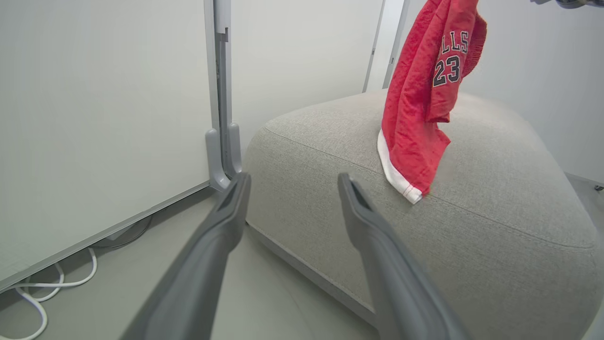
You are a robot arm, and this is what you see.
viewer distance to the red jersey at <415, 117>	0.31 m
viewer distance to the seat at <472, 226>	0.26 m
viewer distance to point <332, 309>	0.48 m
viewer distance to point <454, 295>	0.27 m
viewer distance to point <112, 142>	0.45 m
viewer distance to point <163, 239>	0.59 m
